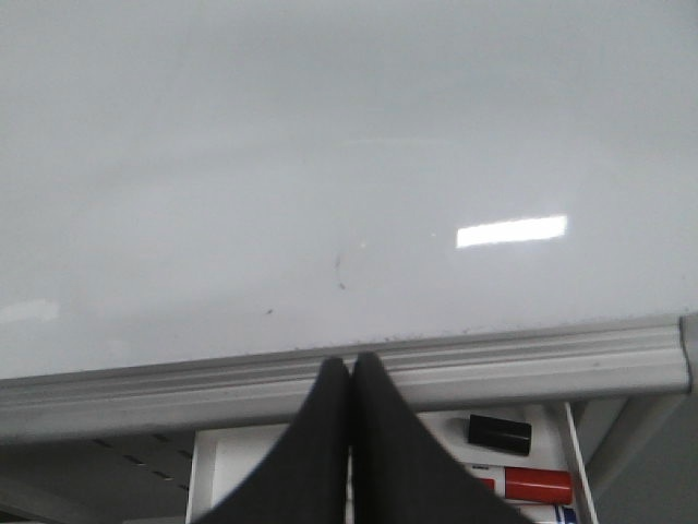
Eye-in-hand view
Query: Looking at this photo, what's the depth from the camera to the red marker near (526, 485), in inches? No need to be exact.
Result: 11 inches
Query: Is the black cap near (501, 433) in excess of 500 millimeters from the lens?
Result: Nope
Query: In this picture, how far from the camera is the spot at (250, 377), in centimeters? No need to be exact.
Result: 15 centimeters
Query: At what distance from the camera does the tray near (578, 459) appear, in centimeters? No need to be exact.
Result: 26 centimeters
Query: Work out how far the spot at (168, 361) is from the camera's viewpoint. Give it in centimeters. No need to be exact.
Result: 16 centimeters
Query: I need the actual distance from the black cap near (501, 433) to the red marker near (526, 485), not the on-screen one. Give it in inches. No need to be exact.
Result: 1 inch
